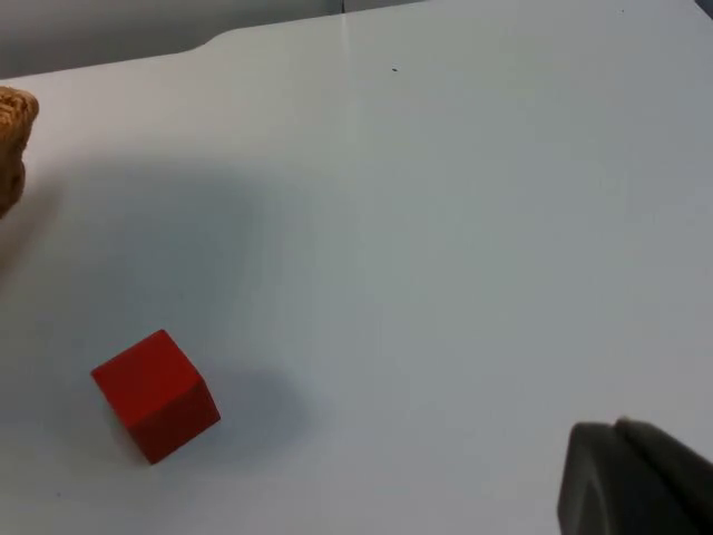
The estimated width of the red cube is 5 cm.
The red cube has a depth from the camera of 40 cm.
